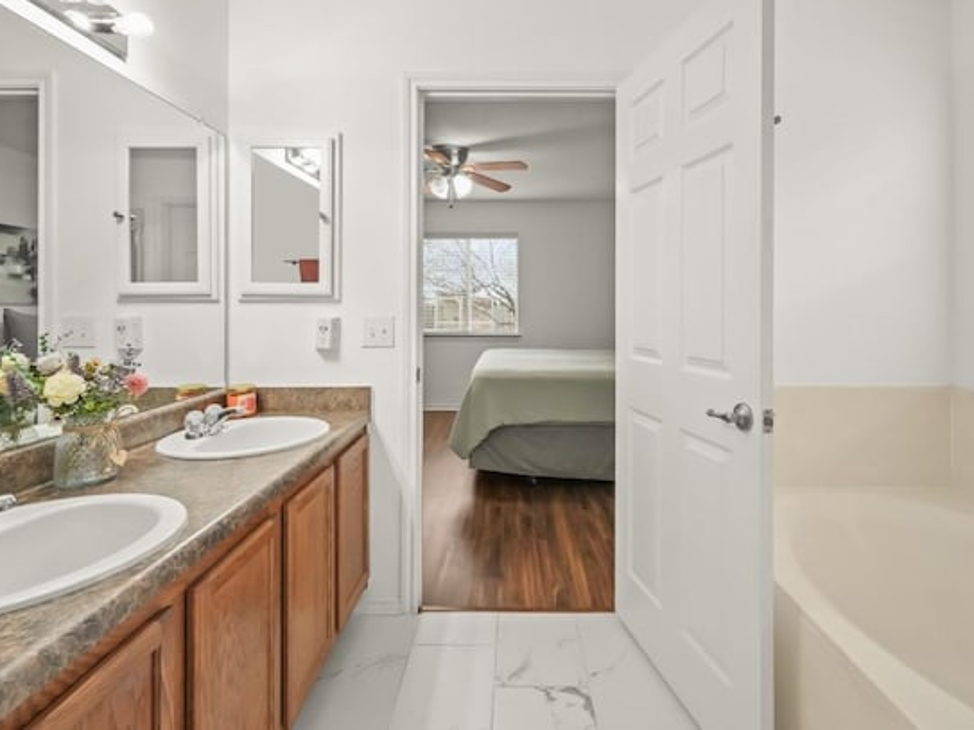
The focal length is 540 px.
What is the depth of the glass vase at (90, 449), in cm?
123.9
